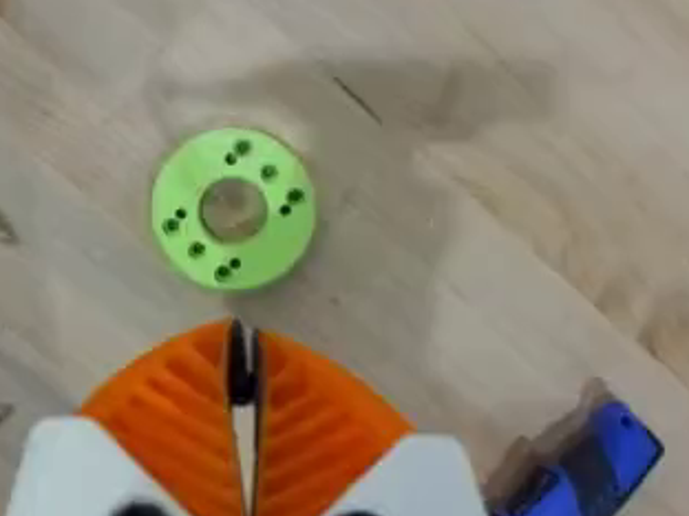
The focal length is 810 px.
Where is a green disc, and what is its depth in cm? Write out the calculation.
Pixel: (235, 195)
Endpoints: (153, 209), (314, 209)
Apparent span = 314 - 153 = 161 px
Physical span ≈ 8.9 cm
Depth = focal length · physical span / apparent span = 810 · 8.9 / 161 = 44.8 cm
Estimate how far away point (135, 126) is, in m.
0.450
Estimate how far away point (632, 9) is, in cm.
43.5
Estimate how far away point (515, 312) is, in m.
0.478
